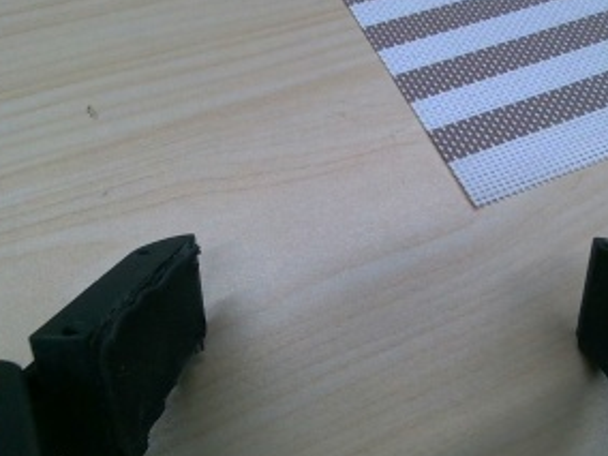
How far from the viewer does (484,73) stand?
0.134 m

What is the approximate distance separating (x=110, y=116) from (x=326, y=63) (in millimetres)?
64

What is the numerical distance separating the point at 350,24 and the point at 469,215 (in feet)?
0.251

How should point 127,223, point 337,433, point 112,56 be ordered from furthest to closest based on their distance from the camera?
point 112,56
point 127,223
point 337,433

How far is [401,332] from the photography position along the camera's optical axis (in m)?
0.100

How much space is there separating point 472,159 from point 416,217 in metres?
0.023

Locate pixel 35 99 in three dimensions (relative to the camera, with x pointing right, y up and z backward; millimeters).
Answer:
(-77, 37, -144)

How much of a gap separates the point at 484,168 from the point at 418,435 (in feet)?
0.224

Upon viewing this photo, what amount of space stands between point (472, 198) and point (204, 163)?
70mm

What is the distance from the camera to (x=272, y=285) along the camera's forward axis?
0.357 feet

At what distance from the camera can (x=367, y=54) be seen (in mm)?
142

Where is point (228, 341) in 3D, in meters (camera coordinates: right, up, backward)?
(-0.016, -0.025, -0.103)

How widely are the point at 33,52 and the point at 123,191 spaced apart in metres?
0.065

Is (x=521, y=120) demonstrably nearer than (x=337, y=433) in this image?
No

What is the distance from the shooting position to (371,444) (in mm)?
90

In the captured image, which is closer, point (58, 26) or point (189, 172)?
point (189, 172)

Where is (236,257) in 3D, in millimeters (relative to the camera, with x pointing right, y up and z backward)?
(-16, -7, -113)

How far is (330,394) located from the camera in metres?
0.095

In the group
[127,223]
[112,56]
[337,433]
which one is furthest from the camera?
[112,56]

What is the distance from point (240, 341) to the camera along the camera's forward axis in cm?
10.3

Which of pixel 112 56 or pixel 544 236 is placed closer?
pixel 544 236

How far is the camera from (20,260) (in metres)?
0.118

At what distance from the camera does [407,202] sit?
0.116m
